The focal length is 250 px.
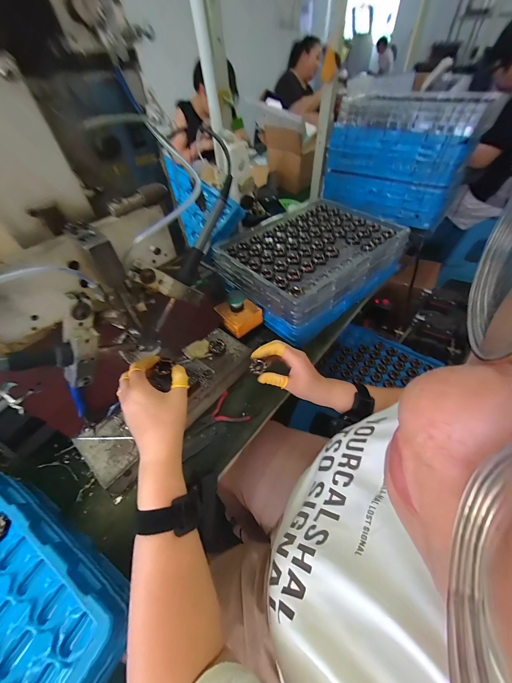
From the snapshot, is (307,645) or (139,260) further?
(139,260)

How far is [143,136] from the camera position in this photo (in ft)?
0.880

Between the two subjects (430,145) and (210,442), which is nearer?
(210,442)

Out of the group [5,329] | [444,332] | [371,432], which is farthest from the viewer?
[444,332]

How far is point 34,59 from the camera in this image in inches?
7.85

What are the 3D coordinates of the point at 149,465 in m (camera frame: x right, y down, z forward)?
(-0.115, 0.134, 0.273)

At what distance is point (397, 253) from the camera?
0.566m

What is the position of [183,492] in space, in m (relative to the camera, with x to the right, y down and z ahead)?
(-0.080, 0.166, 0.277)

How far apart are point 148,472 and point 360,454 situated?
23.8 centimetres

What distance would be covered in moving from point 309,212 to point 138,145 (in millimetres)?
492

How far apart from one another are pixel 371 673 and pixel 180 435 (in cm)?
23.2

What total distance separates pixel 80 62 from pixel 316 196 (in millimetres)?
855

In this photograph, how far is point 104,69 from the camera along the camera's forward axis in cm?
22.7

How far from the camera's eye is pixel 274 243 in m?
0.570

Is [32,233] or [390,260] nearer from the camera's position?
[32,233]

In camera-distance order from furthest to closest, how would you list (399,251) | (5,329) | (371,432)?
(399,251) > (371,432) > (5,329)

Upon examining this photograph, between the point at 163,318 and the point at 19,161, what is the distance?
0.578 feet

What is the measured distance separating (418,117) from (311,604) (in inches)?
37.62

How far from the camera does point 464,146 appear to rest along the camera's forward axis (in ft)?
2.013

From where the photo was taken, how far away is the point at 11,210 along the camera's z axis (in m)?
0.205

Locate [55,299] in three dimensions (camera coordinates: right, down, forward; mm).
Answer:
(-181, -38, 228)

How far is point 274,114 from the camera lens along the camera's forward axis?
81.9 cm

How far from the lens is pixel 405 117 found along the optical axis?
0.637 meters
